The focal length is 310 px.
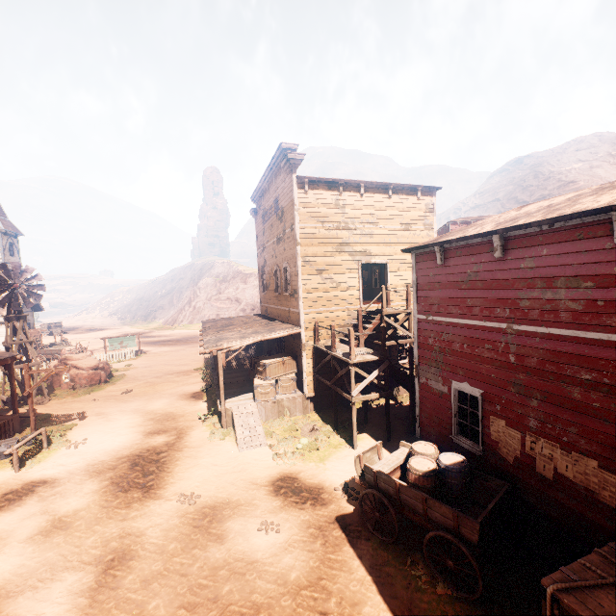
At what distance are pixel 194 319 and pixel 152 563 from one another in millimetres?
53513

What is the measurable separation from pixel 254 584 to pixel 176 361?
24097 mm

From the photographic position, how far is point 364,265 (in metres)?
24.2

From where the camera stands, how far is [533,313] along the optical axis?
20.7ft

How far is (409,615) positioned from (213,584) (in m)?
3.94

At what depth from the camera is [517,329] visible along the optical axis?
21.9 feet

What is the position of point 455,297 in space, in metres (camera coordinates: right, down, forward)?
(3.94, -0.27, 8.21)

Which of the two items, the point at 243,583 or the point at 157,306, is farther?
the point at 157,306

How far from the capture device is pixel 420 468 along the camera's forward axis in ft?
22.4

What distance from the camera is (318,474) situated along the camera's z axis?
10047mm

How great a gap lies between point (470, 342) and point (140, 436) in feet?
44.5

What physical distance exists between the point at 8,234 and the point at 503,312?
44539 mm

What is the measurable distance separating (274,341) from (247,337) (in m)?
6.20

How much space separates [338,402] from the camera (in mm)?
15547

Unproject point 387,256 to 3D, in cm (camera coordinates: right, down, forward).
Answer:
(412, -267, 1598)

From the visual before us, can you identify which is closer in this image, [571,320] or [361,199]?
[571,320]

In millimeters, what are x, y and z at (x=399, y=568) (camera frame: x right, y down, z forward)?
(1972, 5587, 6609)

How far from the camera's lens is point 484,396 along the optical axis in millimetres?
7566

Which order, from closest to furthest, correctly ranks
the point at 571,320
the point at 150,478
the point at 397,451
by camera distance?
the point at 571,320
the point at 397,451
the point at 150,478

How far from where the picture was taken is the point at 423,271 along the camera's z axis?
9289 millimetres

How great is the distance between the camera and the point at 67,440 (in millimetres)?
13250

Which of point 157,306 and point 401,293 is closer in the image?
point 401,293

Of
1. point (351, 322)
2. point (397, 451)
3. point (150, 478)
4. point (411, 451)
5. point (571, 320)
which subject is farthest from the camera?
point (351, 322)
